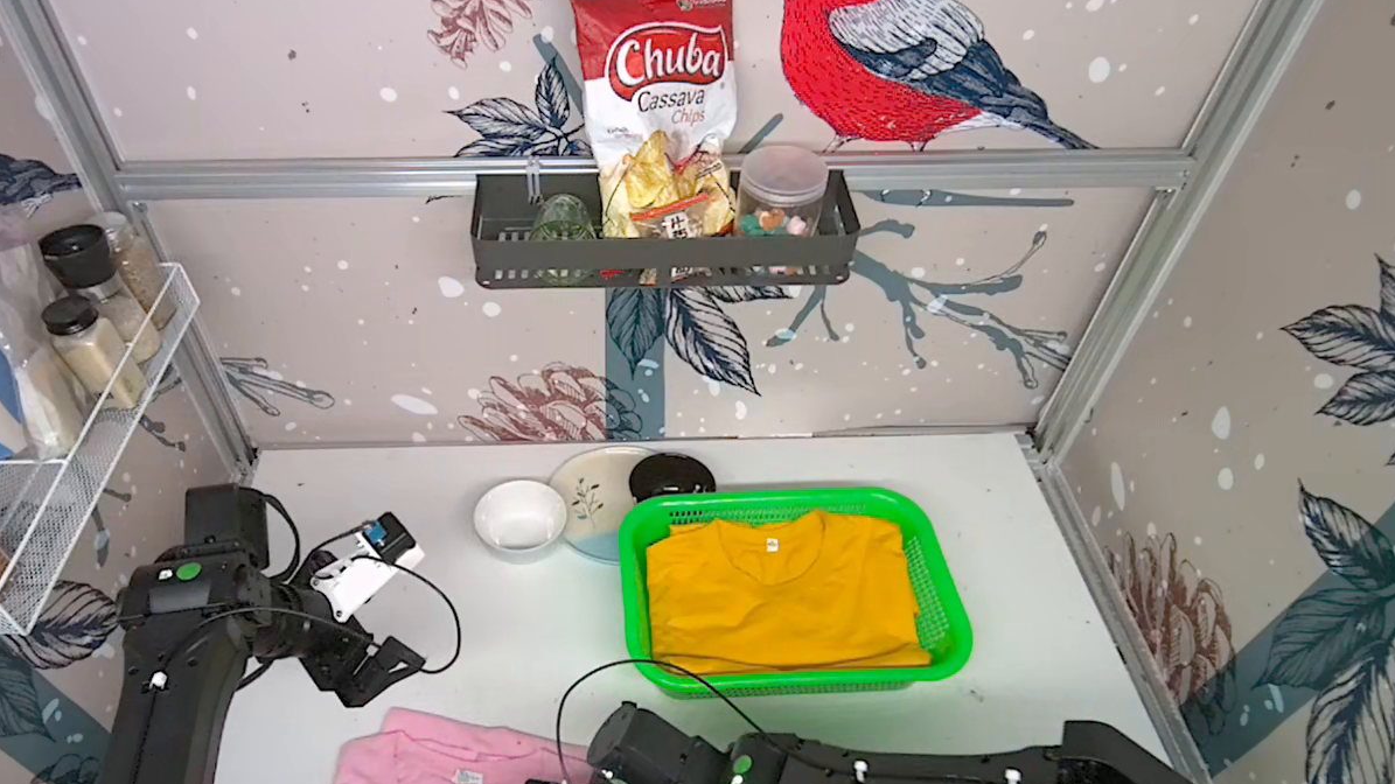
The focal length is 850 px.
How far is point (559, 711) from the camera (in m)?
0.722
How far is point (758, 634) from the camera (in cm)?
98.4
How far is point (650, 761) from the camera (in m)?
0.635
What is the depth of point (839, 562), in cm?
103.3
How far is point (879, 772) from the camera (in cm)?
54.7
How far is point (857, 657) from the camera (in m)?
0.963
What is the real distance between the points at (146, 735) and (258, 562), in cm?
21.1
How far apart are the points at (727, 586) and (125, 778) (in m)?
0.702
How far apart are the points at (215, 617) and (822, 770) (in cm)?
41.0
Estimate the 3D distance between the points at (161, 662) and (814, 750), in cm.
42.7
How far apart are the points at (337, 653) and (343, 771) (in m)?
0.264
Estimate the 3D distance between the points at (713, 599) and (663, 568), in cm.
7.1
